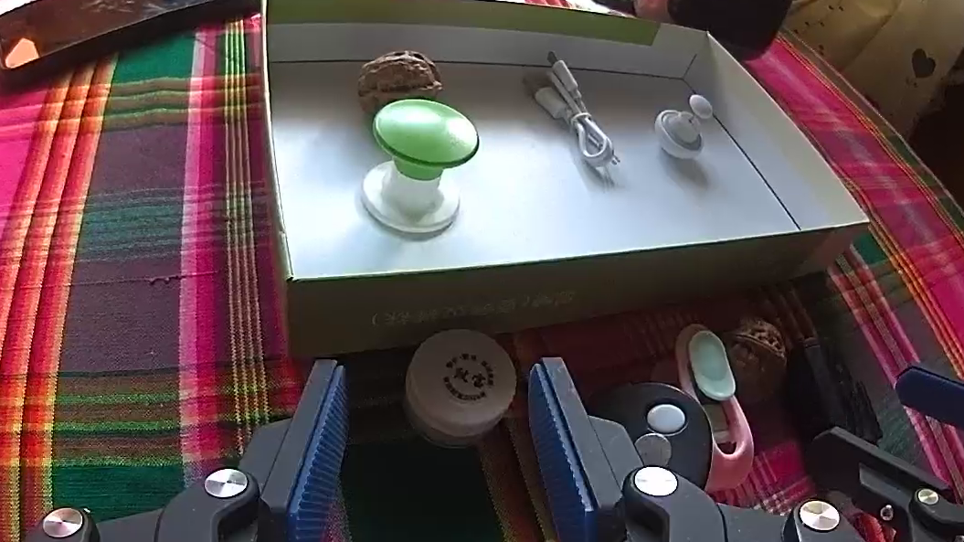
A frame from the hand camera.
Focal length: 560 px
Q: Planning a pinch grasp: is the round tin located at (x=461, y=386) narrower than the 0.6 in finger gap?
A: No
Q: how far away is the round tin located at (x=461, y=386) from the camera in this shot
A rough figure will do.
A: I'd estimate 13 cm.
